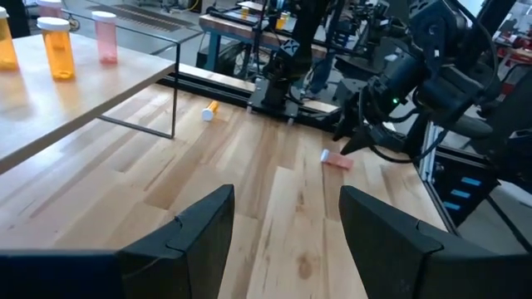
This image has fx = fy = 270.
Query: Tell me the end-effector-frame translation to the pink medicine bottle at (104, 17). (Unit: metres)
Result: Left by 0.220 metres, up by 0.100 metres, forward by 0.281 metres.
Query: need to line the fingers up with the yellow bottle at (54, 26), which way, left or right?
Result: Left.
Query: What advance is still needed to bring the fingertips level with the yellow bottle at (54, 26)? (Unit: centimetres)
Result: 20.6 centimetres.
